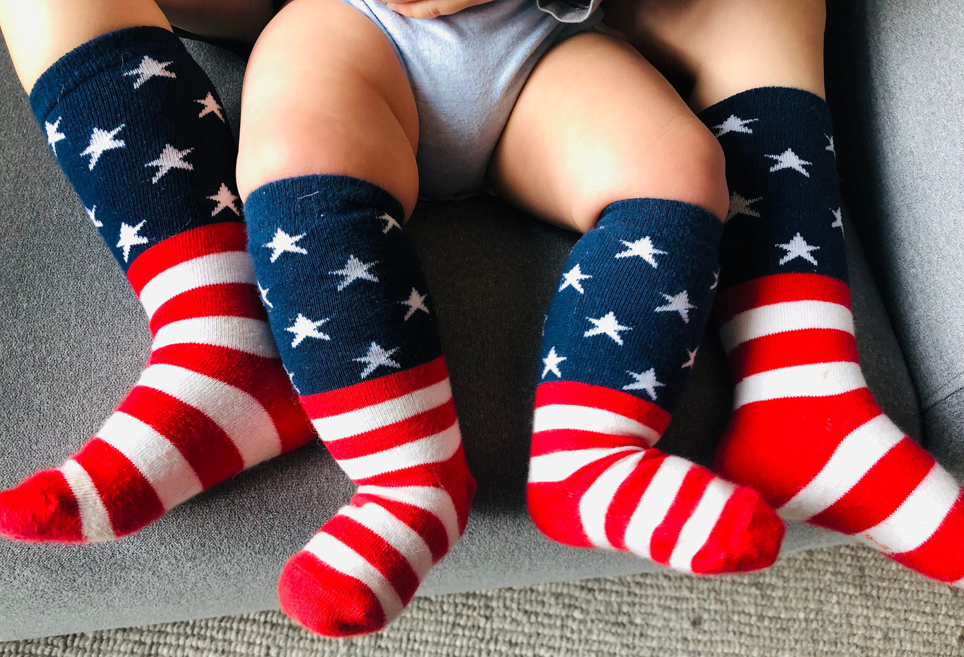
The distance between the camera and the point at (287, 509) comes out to 53.6 cm.
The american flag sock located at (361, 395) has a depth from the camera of 49.0 cm.
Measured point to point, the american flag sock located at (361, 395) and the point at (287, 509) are 8.4 cm apart.
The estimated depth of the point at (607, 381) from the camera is 50.0 cm.
